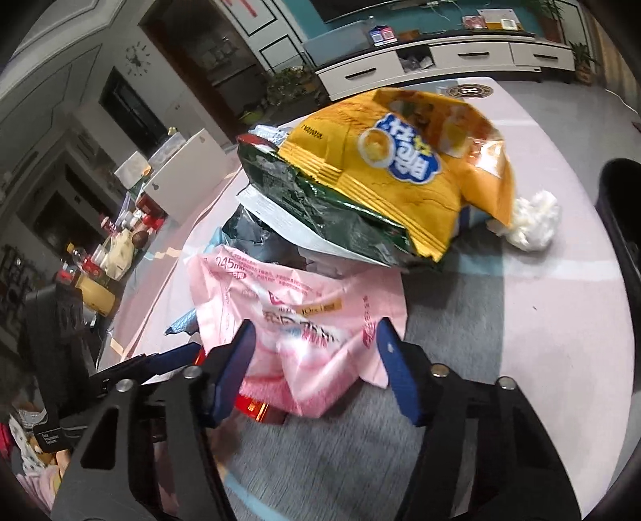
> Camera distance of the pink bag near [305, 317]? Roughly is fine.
about 5 inches
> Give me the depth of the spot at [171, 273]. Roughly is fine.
about 12 inches
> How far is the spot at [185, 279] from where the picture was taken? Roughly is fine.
about 10 inches
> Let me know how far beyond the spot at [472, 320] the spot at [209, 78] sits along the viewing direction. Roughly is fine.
about 86 inches
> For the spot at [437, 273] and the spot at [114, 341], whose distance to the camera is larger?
the spot at [114, 341]
